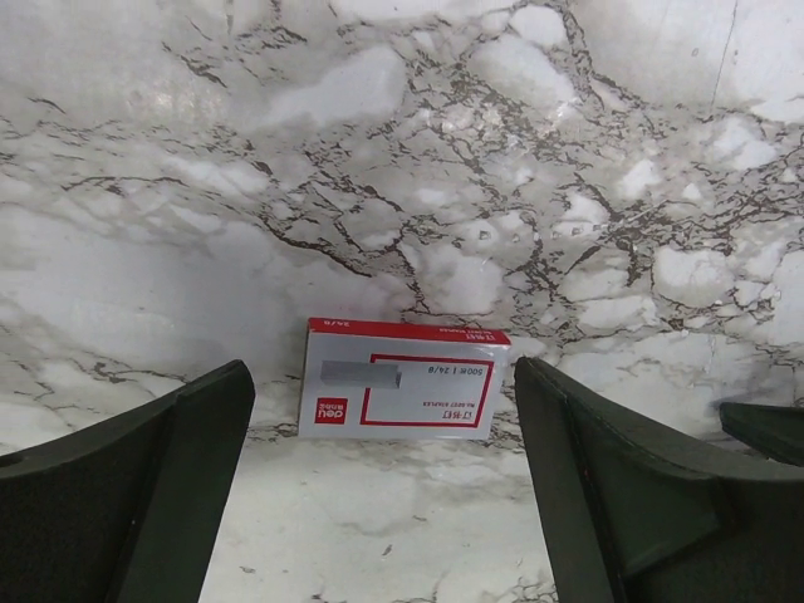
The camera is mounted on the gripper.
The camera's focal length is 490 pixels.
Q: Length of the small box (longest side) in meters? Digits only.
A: 0.069
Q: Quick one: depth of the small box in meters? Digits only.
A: 0.166
